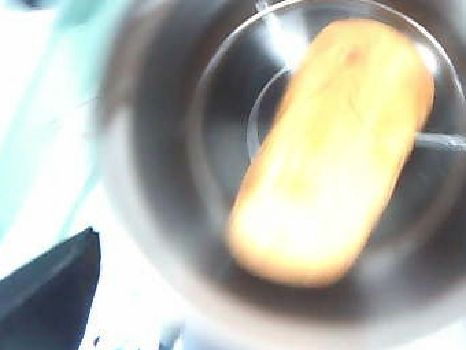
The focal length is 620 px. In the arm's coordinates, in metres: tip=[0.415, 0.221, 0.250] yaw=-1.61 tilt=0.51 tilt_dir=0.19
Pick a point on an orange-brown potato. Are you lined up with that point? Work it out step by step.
Orange-brown potato: at (333, 148)
Going straight down, the gripper lands at: (313, 217)
Gap right in the image ≈ 0.006 m
Gap up in the image ≈ 0.022 m
Image right, in the arm's axes = (cos(yaw), sin(yaw)) = (cos(-1.61), sin(-1.61)) = (-0.039, -0.999)
Image up, in the arm's axes = (-sin(yaw), cos(yaw)) = (0.999, -0.039)
Move = gap right × image right + gap up × image up = 0.006 × (-0.039, -0.999) + 0.022 × (0.999, -0.039) = (0.022, -0.007) m
Goal = tip + move = (0.415, 0.221) + (0.022, -0.007) = (0.437, 0.214) m
Distance to move = √(0.022² + (-0.007)²) = 0.023 m
Lined up (within 0.02 m)? 0.023 ≥ 0.02, so no
